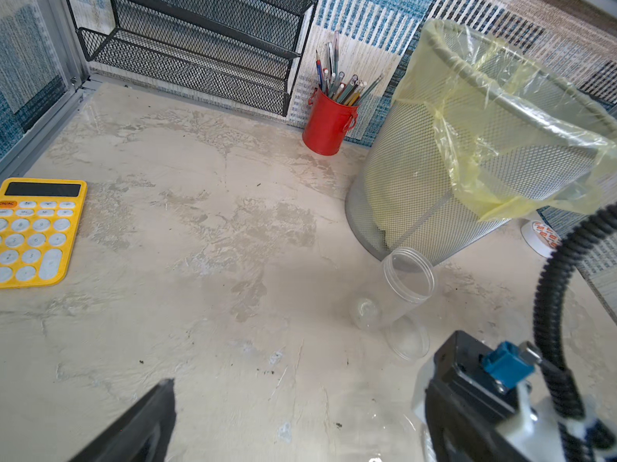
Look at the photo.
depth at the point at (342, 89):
0.486 meters.
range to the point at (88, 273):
0.298 meters.
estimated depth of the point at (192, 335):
0.301 meters.
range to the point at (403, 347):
0.377 meters.
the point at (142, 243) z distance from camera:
0.333 meters.
